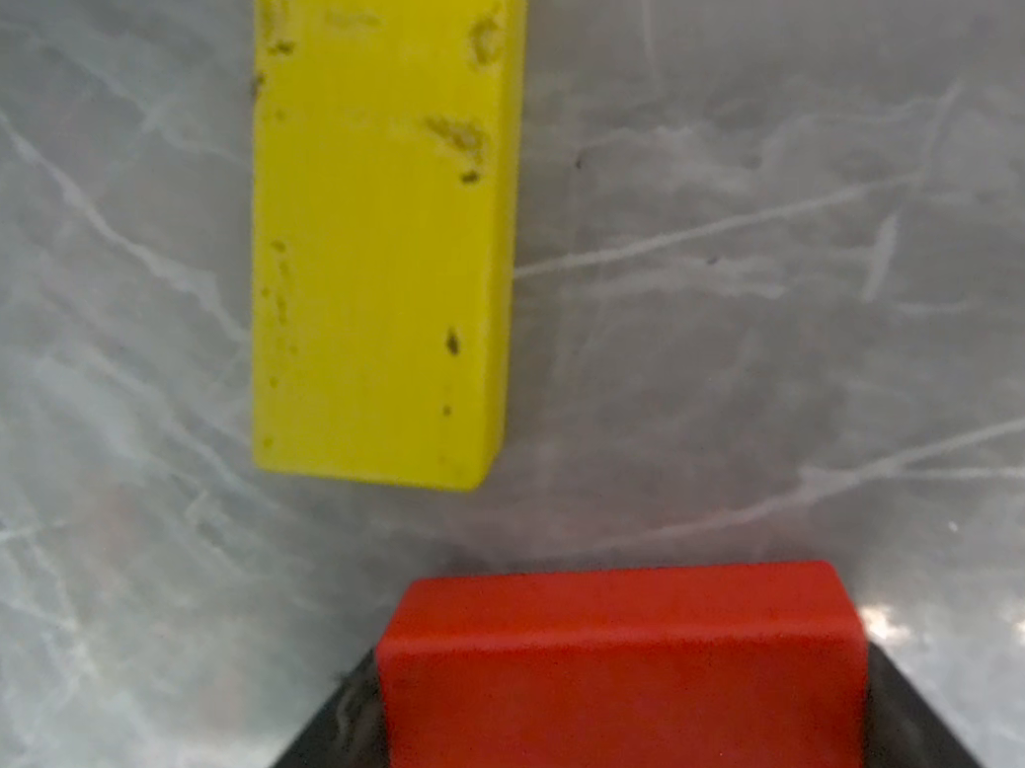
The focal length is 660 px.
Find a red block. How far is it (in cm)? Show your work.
Position in the image: (620, 707)
Edge pixels: (388, 720), (865, 698)
Size in the image = √((865 − 388)² + (720 − 698)²) = 478 px
True size ≈ 5.7 cm
Depth = focal length × true size ÷ size in the image = 660 × 5.7 ÷ 478 = 7.9 cm
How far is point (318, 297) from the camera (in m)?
0.08
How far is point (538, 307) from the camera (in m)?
0.09
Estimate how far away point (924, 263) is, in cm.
9.1
